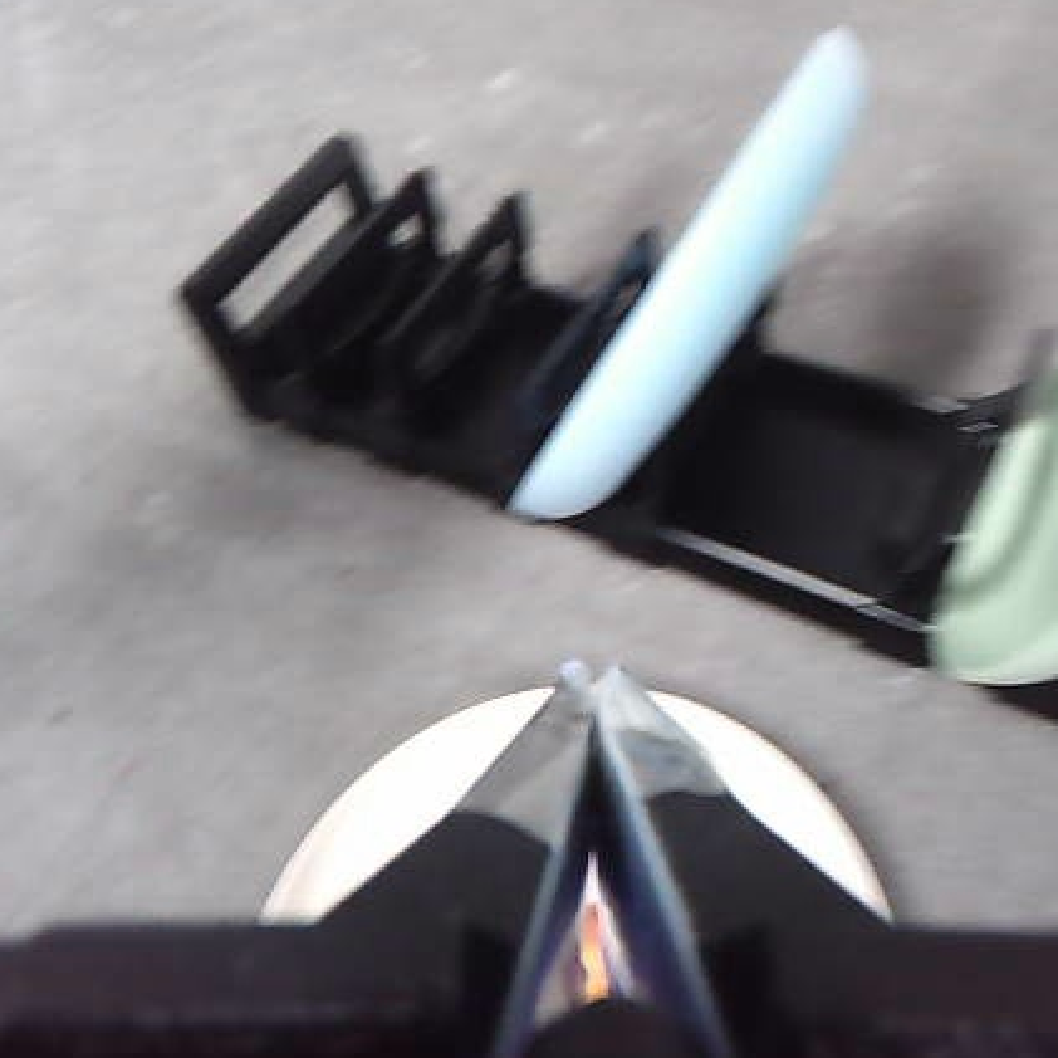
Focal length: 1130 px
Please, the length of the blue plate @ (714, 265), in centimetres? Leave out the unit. 17.9
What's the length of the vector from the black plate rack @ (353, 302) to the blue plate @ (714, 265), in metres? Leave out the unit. 0.251
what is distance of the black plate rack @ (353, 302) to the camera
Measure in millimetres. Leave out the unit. 520
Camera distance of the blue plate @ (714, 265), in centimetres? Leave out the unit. 31.6
